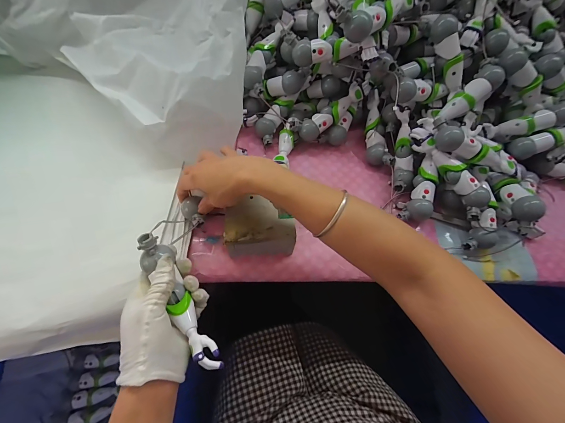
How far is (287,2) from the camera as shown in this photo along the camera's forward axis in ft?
1.504

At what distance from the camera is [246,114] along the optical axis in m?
0.475

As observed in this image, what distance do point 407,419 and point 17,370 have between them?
0.819 m

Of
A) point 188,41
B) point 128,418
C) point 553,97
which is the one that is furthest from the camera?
point 553,97

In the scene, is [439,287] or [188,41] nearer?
[439,287]

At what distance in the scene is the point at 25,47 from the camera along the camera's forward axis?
1.670 ft

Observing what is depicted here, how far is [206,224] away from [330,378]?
1.173 feet

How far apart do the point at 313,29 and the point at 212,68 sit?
204 millimetres

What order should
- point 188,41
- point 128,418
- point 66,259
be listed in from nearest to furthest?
1. point 128,418
2. point 66,259
3. point 188,41

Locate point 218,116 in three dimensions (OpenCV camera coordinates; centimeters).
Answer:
(-9.5, -14.2, 39.7)

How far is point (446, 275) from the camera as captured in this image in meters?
0.246

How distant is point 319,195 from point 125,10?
1.815ft

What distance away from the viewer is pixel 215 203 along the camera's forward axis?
0.336 metres

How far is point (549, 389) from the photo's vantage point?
183 mm

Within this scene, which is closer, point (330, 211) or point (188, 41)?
point (330, 211)

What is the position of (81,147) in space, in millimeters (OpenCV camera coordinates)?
(-330, -104, 438)

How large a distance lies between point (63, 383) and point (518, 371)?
2.731 feet

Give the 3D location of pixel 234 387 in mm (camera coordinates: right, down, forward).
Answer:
(-83, 303, 459)

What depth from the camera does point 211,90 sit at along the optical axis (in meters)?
0.379

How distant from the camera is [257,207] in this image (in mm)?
362

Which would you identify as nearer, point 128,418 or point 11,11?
point 128,418

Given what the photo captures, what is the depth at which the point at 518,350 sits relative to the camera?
20.0cm

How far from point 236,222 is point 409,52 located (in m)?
0.436
